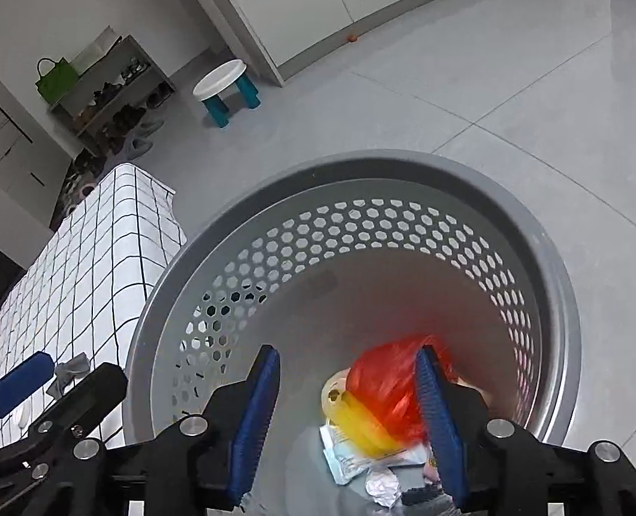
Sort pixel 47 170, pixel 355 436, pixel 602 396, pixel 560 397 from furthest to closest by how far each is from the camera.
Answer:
pixel 47 170
pixel 602 396
pixel 355 436
pixel 560 397

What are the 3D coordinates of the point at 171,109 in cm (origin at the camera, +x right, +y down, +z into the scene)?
(-96.3, -96.9, 213.3)

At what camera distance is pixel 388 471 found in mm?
317

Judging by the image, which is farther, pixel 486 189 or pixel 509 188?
pixel 509 188

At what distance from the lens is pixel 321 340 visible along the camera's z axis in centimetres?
36.4

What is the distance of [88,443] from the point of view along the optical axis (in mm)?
68

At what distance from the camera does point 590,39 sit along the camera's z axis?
2.853 ft

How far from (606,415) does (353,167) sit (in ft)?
1.757

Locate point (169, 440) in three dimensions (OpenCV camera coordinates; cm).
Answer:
(-3.5, 4.1, 7.2)

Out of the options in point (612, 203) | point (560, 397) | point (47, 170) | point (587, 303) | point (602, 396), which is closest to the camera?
point (560, 397)

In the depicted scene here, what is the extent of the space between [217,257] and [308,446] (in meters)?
0.233

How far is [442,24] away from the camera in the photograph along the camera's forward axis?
50.17 inches

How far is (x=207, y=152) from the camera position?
1.456 metres

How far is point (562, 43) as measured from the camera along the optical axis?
91.0 cm

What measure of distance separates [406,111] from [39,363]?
3.511ft

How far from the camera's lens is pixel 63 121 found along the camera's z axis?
2.170 metres

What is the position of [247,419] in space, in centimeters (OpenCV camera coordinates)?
(-1.8, 4.0, 8.4)

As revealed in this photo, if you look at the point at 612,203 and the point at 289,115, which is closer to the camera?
the point at 612,203

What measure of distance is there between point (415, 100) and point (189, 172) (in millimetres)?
921

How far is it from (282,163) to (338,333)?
869mm

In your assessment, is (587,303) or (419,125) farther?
(419,125)

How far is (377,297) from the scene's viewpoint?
32.7 cm

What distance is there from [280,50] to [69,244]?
4.144 ft
